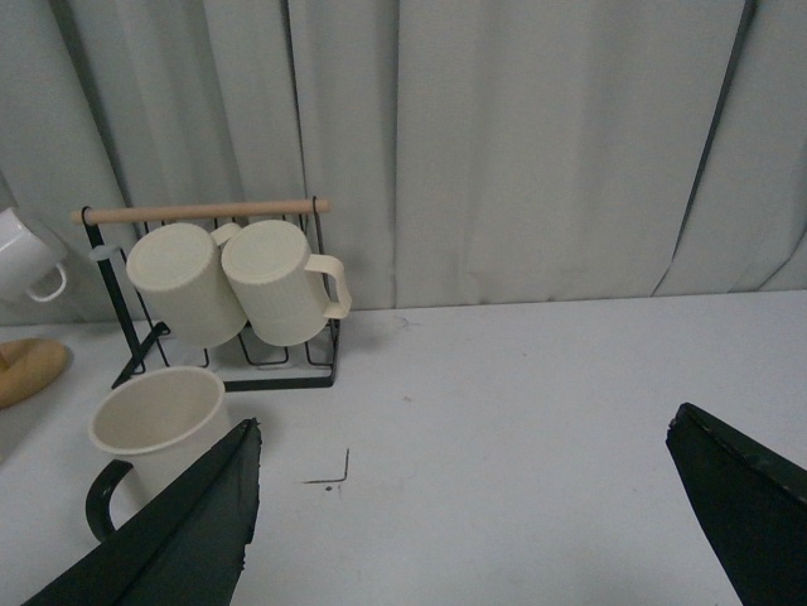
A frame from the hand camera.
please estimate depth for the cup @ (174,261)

~16.5 inches

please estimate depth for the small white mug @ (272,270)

~16.4 inches

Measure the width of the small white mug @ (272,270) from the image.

~3.4 inches

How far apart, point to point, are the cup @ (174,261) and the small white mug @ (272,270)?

~3.3 inches

